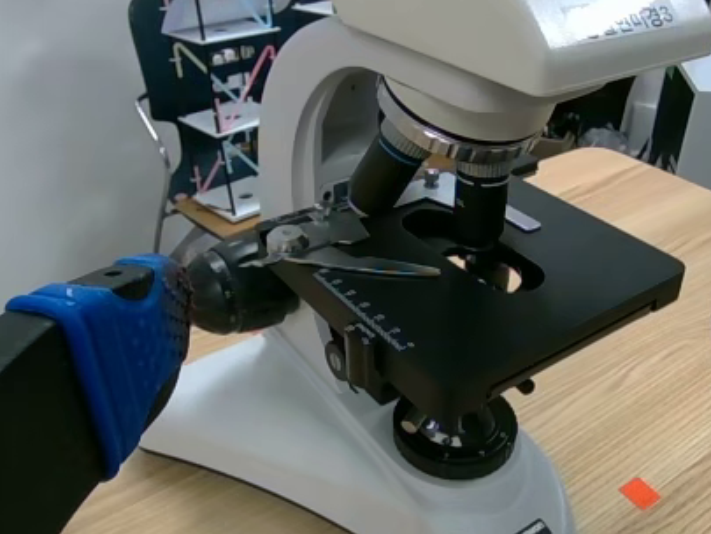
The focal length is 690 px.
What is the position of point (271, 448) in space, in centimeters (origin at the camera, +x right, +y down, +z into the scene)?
(-4.8, 10.4, 39.4)

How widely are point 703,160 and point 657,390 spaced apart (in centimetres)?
186.4

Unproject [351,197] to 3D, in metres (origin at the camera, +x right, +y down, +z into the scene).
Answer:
(-0.001, -0.030, 0.307)

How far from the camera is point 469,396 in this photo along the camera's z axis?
0.234m

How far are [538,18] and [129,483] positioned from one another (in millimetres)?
369

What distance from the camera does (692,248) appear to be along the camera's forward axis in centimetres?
67.3

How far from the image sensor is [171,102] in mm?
1334

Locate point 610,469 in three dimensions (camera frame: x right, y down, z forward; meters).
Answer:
(0.164, 0.131, 0.430)

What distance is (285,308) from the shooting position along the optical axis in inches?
15.30

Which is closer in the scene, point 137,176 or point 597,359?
point 597,359

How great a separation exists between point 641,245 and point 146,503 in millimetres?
319

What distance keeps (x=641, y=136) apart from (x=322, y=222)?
2.617 m

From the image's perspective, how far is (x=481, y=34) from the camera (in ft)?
0.668

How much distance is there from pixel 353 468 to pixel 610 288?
0.171 metres

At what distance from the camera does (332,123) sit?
1.135 feet

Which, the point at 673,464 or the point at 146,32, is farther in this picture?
the point at 146,32

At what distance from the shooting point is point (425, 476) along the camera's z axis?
1.115ft

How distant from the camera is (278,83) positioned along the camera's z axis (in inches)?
12.99

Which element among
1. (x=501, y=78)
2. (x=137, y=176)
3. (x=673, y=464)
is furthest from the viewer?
(x=137, y=176)

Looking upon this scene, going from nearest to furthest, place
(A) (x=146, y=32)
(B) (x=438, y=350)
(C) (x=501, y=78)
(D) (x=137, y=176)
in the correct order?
1. (C) (x=501, y=78)
2. (B) (x=438, y=350)
3. (A) (x=146, y=32)
4. (D) (x=137, y=176)

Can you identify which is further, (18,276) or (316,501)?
(18,276)

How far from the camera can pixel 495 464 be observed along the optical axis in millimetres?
342

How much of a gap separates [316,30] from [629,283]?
0.546 feet
